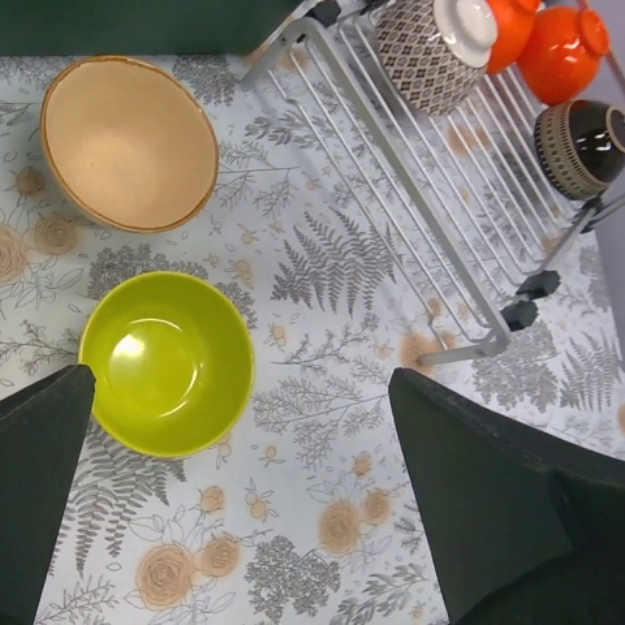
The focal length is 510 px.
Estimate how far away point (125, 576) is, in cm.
32.5
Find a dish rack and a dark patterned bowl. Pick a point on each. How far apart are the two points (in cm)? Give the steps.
Dish rack: pixel (465, 211), depth ~ 54.8 cm
Dark patterned bowl: pixel (583, 137), depth ~ 51.9 cm
Offset across the image ~ 13.1 cm
Depth offset = 54.8 - 51.9 = 2.9 cm
Straight-line distance = sqrt(offset across the image**2 + depth offset**2) = sqrt(13.1**2 + 2.9**2) = 13.4 cm
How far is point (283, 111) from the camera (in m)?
0.45
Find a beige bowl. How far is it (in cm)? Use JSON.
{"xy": [129, 139], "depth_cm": 36.0}
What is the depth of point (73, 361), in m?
0.33
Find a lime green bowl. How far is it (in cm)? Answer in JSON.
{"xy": [167, 345], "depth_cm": 35.3}
